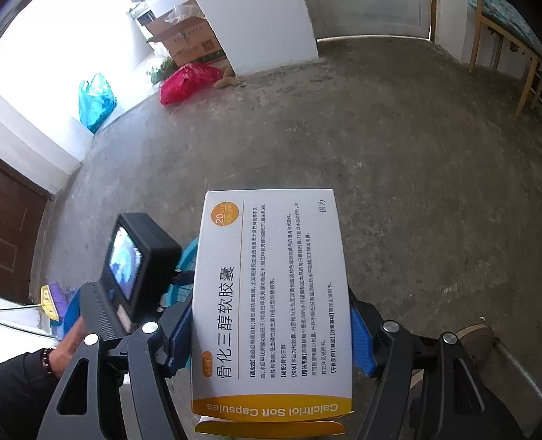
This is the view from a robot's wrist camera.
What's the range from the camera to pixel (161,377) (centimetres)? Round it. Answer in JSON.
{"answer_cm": 5}
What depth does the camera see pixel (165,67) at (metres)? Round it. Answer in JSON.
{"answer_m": 1.01}
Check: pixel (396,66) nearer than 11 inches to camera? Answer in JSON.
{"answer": false}
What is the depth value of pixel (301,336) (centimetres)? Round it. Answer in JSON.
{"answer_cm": 8}
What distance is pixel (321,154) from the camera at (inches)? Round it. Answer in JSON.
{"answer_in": 22}
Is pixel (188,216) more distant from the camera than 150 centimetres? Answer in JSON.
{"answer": false}
